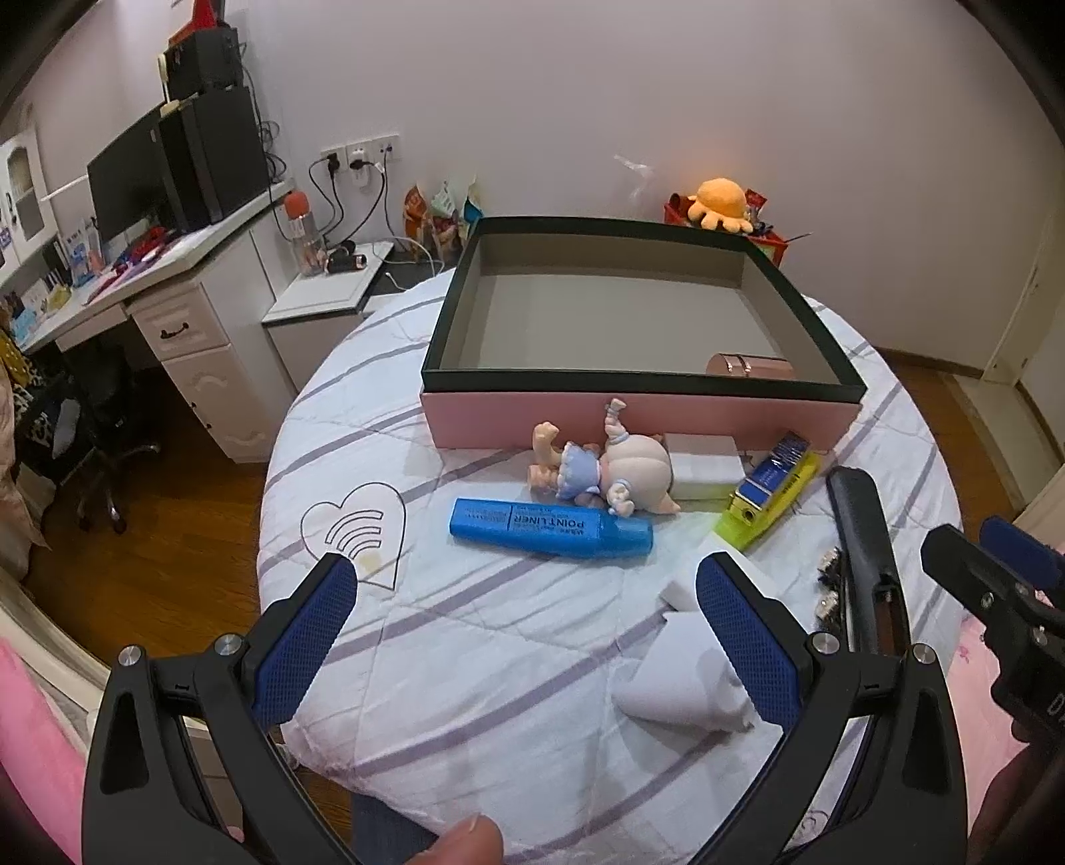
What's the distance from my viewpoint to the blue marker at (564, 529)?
0.199 metres.
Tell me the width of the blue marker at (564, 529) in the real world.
0.025 metres.
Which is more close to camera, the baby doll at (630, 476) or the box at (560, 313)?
The baby doll.
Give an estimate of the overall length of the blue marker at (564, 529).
0.103 metres.
